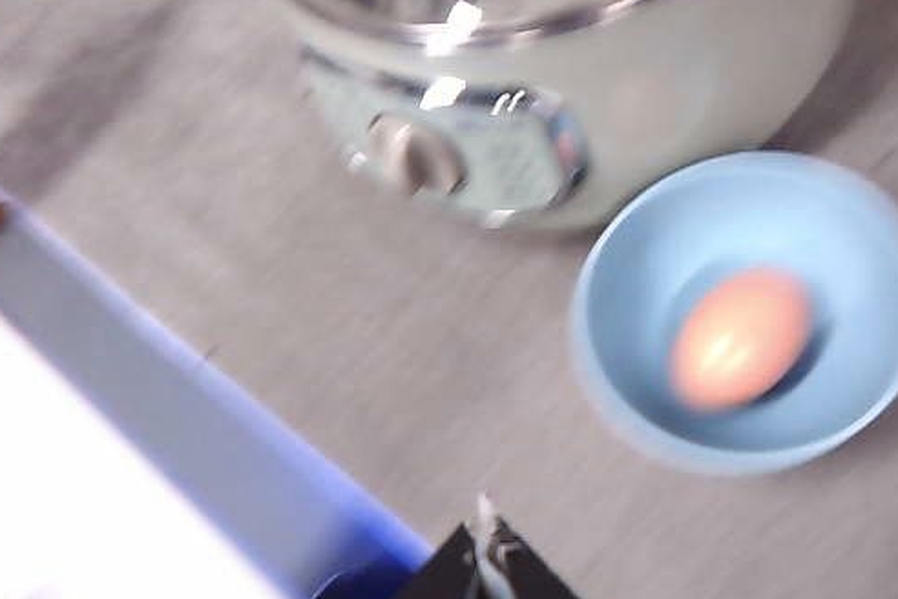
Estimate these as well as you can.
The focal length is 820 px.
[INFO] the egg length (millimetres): 63
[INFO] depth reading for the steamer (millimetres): 278
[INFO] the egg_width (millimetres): 43
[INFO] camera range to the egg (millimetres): 314
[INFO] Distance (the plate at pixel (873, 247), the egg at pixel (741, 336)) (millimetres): 56
